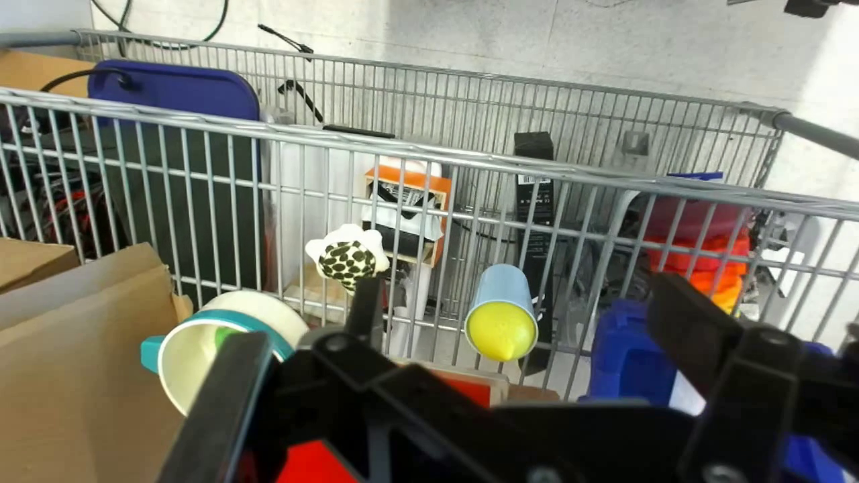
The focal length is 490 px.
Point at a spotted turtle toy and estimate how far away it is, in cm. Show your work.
Position in the image: (348, 259)
Endpoints: (319, 274), (381, 237)
Size in the image = √((381 - 319)² + (274 - 237)²) = 72 px
True size ≈ 5.6 cm
Distance = focal length · true size / size in the image = 490 · 5.6 / 72 = 38.1 cm
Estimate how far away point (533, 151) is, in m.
0.826
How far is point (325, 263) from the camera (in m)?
0.369
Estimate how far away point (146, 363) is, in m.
0.418
